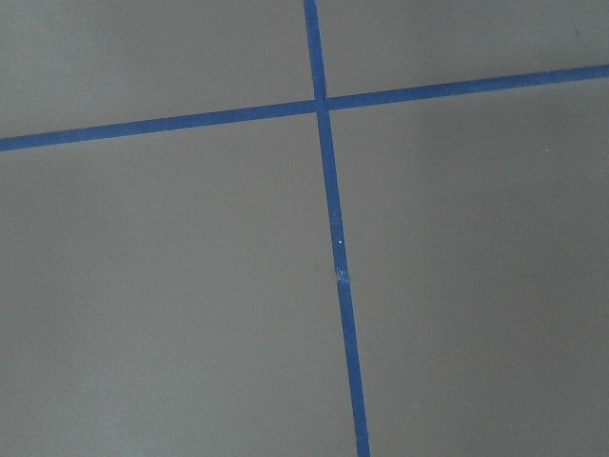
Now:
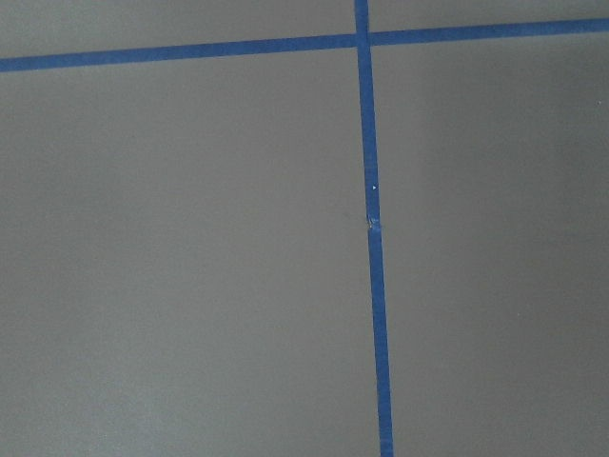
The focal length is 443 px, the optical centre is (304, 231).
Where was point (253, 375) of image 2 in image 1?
[237, 425]
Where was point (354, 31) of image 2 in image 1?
[313, 98]
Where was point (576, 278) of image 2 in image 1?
[536, 316]
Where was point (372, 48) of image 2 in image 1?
[330, 112]
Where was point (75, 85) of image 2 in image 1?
[54, 161]
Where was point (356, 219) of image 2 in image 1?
[325, 272]
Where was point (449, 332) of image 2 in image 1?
[420, 374]
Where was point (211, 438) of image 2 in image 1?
out of view
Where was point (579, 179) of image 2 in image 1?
[533, 223]
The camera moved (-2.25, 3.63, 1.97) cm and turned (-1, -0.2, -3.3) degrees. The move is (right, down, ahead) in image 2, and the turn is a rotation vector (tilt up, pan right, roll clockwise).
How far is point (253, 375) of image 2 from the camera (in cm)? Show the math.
Match in image 1: (237, 425)
Lens distortion: small
With the camera's turn undone = (237, 425) rotated by (1, 0.2, 3.3) degrees = (228, 412)
Parallax in y = 412 − 375 = 37 px
Pixels from centre = 412 − 231 = 181 px
Depth = (focal length × move down − pixels from centre × move ahead) ÷ parallax = (443 × 3.63 − 181 × 1.97) ÷ 37 = (1608.09 − 356.57) ÷ 37 = 1251.52 ÷ 37 = 33.8 cm
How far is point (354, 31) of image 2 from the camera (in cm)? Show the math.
Match in image 1: (313, 98)
Lens distortion: small
With the camera's turn undone = (313, 98) rotated by (1, 0.2, 3.3) degrees = (323, 90)
Parallax in y = 90 − 31 = 59 px
Pixels from centre = 90 − 231 = -141 px
Depth = (focal length × move down − pixels from centre × move ahead) ÷ parallax = (443 × 3.63 − (-141) × 1.97) ÷ 59 = (1608.09 − (-277.77)) ÷ 59 = 1885.86 ÷ 59 = 32.0 cm
